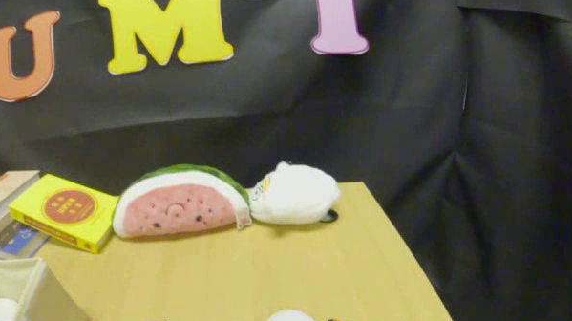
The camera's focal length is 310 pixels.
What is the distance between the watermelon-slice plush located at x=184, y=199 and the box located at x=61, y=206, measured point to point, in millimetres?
Around 319 millimetres.

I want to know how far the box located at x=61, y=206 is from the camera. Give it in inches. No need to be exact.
Around 25 inches.

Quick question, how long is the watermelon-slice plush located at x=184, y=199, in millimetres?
Around 277 millimetres.

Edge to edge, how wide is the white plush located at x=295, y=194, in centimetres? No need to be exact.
Around 19 centimetres.

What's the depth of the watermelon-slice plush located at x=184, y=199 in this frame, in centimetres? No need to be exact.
Around 61 centimetres.

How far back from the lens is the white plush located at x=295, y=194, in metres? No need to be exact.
Around 0.62 metres.

